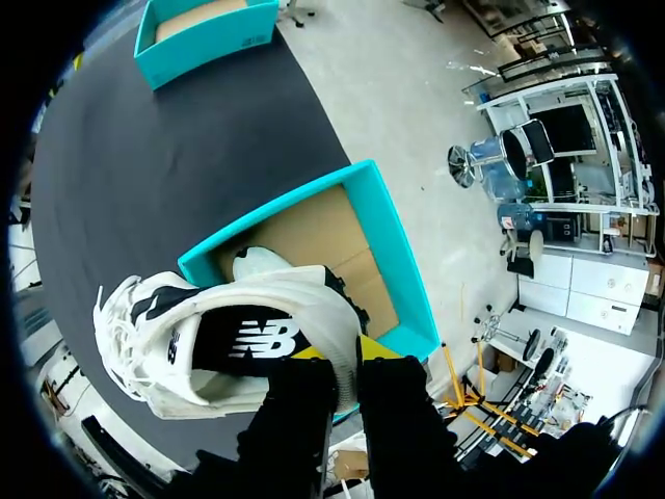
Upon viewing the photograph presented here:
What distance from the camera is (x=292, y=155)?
37.4cm

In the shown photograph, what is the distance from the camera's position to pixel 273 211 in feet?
0.986

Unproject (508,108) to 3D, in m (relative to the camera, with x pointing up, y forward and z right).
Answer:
(1.721, 1.584, 1.865)

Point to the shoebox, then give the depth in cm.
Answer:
(390, 274), 43.4 cm

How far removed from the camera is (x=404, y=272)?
373mm

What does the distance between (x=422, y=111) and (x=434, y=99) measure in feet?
0.884

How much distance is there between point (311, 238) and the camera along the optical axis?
1.331ft

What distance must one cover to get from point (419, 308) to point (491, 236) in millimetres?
1977

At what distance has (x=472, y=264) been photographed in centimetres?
175.4

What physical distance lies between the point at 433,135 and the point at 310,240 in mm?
1595

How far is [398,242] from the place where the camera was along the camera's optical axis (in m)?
0.341

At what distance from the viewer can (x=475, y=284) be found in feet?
5.944

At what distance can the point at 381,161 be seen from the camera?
51.86 inches

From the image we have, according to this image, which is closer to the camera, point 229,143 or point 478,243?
point 229,143

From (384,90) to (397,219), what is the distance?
1.514m

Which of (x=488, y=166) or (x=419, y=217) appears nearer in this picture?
(x=419, y=217)

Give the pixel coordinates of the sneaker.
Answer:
(209,344)

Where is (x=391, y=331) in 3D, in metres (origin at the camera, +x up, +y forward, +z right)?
(-0.181, 0.498, 0.102)

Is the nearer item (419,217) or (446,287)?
(419,217)
